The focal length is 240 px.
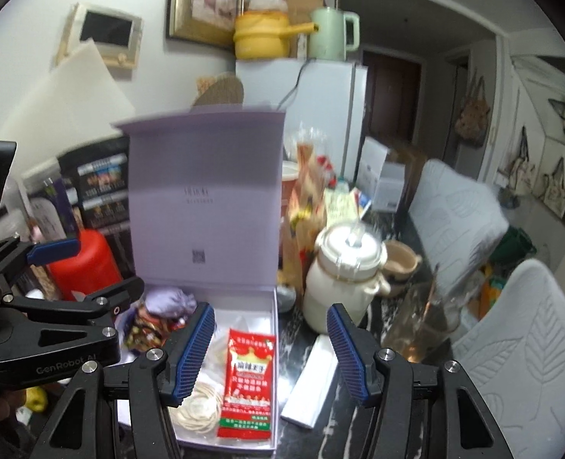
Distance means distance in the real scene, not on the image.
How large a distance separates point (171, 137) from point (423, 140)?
11.631ft

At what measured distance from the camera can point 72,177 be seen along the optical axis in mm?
246

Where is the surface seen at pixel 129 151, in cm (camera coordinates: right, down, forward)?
(-21.8, -11.7, 27.8)

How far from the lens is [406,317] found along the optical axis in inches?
9.95

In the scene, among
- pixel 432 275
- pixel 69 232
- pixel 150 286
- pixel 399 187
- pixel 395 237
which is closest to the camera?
pixel 69 232

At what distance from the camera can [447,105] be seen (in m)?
2.10

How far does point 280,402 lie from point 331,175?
589 mm

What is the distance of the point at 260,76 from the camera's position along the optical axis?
2.544 ft

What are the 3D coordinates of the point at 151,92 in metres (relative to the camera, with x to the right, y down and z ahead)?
(-0.357, -0.392, 0.509)

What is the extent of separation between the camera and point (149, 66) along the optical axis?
1.511ft

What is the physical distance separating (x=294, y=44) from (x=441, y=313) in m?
1.05

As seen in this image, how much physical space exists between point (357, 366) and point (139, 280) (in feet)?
0.47

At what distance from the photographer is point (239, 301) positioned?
339 millimetres

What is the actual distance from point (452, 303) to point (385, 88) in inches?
144.03

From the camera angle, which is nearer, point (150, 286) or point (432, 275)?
point (150, 286)

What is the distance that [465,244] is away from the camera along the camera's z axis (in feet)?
1.31

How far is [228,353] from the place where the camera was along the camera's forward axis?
24.0cm

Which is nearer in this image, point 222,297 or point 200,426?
point 200,426

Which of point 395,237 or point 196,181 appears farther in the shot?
point 395,237

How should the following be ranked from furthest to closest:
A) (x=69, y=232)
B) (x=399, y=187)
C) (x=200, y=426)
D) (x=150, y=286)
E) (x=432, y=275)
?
1. (x=399, y=187)
2. (x=432, y=275)
3. (x=150, y=286)
4. (x=69, y=232)
5. (x=200, y=426)

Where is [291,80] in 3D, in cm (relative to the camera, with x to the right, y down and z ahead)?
(4.1, -55.9, 76.3)

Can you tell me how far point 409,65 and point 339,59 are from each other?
304.1cm

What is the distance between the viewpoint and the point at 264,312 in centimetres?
35.0
